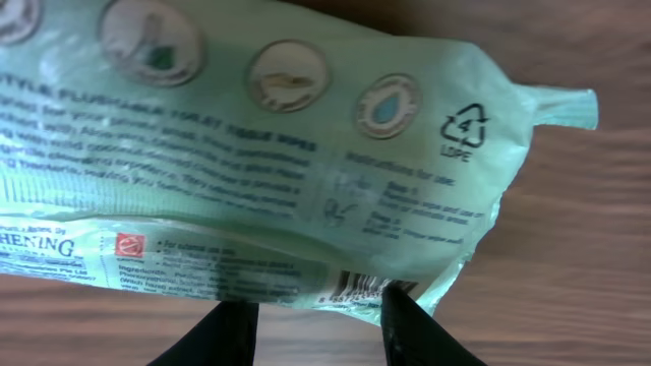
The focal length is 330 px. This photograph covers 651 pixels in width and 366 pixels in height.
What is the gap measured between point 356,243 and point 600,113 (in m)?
0.065

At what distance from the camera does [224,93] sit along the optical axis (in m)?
0.060

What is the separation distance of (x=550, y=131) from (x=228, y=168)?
76 millimetres

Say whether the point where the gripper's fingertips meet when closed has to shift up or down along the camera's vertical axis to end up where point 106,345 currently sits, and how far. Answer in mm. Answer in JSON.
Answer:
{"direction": "down", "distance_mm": 26}

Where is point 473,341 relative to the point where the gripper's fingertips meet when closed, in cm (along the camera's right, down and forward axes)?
(5.1, 1.9, 1.6)

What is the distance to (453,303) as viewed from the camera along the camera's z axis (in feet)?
0.341

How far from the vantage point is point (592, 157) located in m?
0.081

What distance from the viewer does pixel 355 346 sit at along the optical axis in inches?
4.53

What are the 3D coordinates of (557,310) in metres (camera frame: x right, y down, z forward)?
(0.074, 0.041, 0.103)

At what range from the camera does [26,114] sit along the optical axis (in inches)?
2.30

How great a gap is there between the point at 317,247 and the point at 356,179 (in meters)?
0.020

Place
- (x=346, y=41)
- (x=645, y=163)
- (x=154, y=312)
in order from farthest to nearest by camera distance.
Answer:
(x=154, y=312) → (x=645, y=163) → (x=346, y=41)

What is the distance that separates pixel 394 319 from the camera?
79mm

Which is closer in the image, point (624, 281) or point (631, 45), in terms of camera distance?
point (631, 45)

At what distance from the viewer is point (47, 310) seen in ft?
0.381

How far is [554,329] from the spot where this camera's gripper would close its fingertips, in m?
0.078

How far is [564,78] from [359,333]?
9.4cm

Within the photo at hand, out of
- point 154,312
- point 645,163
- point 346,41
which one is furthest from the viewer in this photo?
point 154,312

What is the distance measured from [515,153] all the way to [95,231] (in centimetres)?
9.3

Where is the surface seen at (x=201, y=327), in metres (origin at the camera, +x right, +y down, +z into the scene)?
(-0.025, 0.030, 0.067)

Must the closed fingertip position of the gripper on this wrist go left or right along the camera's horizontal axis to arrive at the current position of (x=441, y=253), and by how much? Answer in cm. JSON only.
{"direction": "right", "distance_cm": 2.9}

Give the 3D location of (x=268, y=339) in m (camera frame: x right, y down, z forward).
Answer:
(-0.019, 0.056, 0.116)

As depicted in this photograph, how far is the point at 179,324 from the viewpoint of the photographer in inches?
4.55

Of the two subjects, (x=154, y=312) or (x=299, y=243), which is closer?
(x=299, y=243)

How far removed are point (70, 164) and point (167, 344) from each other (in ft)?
0.281

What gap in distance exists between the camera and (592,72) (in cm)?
7.3

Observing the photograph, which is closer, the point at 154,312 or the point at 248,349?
the point at 248,349
